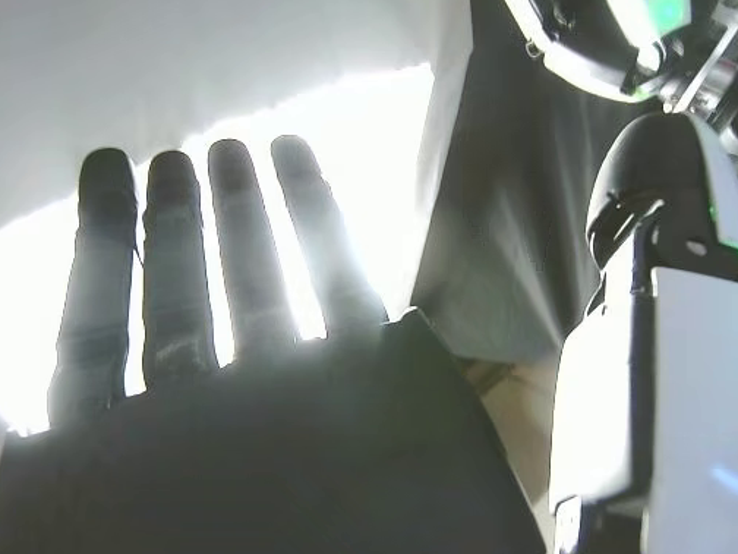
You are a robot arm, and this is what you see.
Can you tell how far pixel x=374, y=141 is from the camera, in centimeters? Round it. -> about 45 centimeters
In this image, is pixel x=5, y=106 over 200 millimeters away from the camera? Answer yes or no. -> yes
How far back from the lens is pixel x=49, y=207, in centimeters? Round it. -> about 29 centimeters
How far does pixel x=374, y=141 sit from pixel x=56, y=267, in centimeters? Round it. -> about 29 centimeters
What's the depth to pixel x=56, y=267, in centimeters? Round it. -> about 30 centimeters
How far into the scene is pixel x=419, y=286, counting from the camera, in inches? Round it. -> about 28 inches
